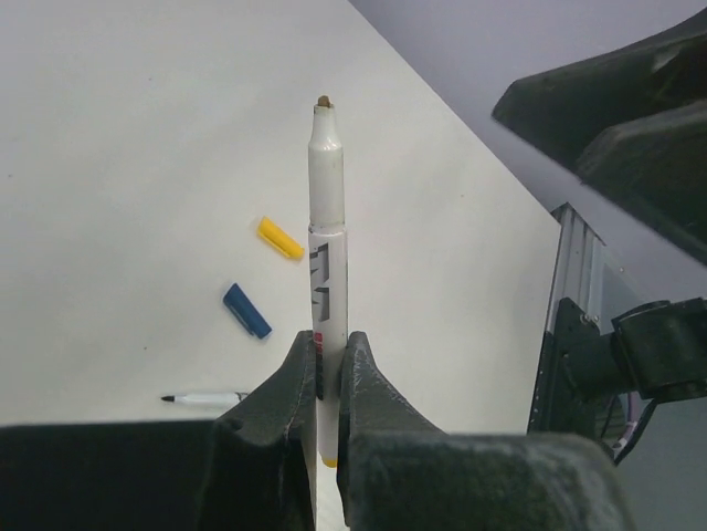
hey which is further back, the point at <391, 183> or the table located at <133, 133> point at <391, 183>
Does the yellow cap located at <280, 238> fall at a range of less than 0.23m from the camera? no
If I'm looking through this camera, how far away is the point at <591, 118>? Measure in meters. 0.132
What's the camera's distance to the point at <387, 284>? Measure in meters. 0.388
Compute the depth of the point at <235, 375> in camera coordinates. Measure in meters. 0.277
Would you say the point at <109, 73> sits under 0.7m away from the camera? yes
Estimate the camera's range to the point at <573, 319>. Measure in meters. 0.532
